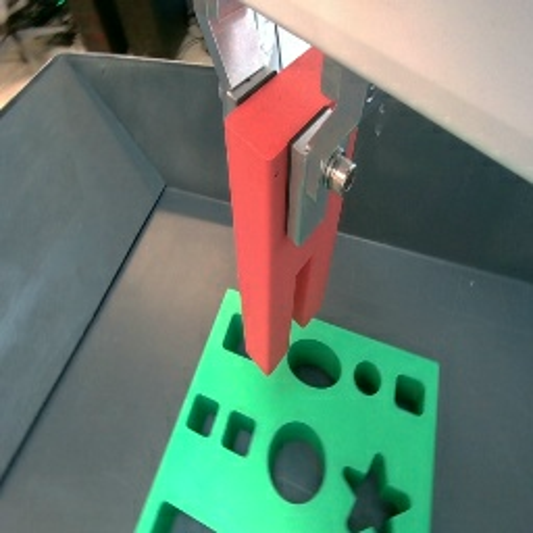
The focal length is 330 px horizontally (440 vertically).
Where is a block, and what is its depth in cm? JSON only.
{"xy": [352, 427], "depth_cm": 29.9}
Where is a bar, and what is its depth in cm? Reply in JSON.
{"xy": [267, 230], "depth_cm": 13.5}
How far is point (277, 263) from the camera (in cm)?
15.6
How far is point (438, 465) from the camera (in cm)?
32.1
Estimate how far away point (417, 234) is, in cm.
42.5
